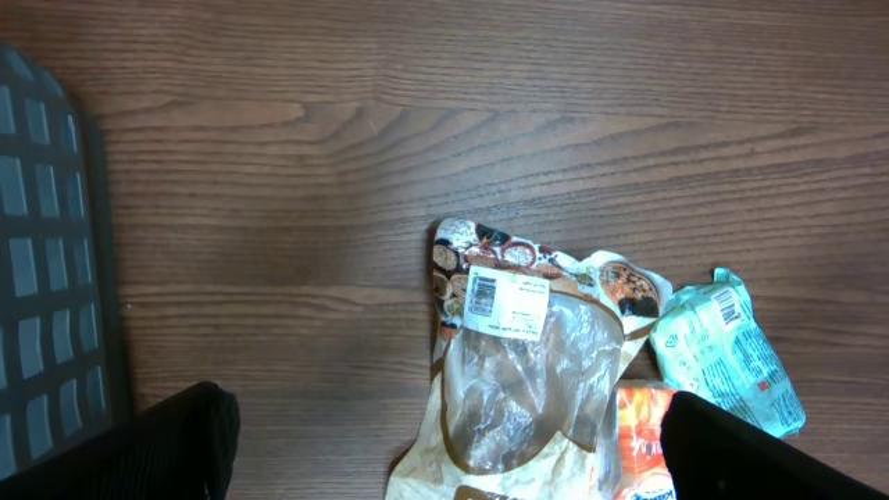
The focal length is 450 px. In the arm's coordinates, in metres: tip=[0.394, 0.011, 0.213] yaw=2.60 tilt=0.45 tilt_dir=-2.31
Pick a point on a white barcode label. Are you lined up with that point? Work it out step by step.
White barcode label: at (507, 296)
Spot straight below the gripper: (414, 295)
Offset right in the image ~ 0.054 m
Offset up in the image ~ 0.004 m
Image right, in the arm's axes = (cos(yaw), sin(yaw)) = (cos(2.60), sin(2.60)) = (-0.857, 0.516)
Image up, in the arm's axes = (-sin(yaw), cos(yaw)) = (-0.516, -0.857)
Move = offset right * image right + offset up * image up = 0.054 * (-0.857, 0.516) + 0.004 * (-0.516, -0.857) = (-0.048, 0.024) m
Goal = tip + move = (0.394, 0.011) + (-0.048, 0.024) = (0.346, 0.035) m
Distance to move = sqrt((-0.048)**2 + 0.024**2) = 0.054 m
Lined up (within 0.02 m)? 0.054 >= 0.02, so no
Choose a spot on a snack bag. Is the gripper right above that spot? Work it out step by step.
Snack bag: at (717, 359)
Spot straight below the gripper: (414, 295)
Offset right in the image ~ 0.210 m
Offset up in the image ~ -0.042 m
Image right, in the arm's axes = (cos(yaw), sin(yaw)) = (cos(2.60), sin(2.60)) = (-0.857, 0.516)
Image up, in the arm's axes = (-sin(yaw), cos(yaw)) = (-0.516, -0.857)
Move = offset right * image right + offset up * image up = 0.210 * (-0.857, 0.516) + (-0.042) * (-0.516, -0.857) = (-0.158, 0.144) m
Goal = tip + move = (0.394, 0.011) + (-0.158, 0.144) = (0.236, 0.155) m
Distance to move = sqrt((-0.158)**2 + 0.144**2) = 0.214 m
Lined up (within 0.02 m)? 0.214 >= 0.02, so no
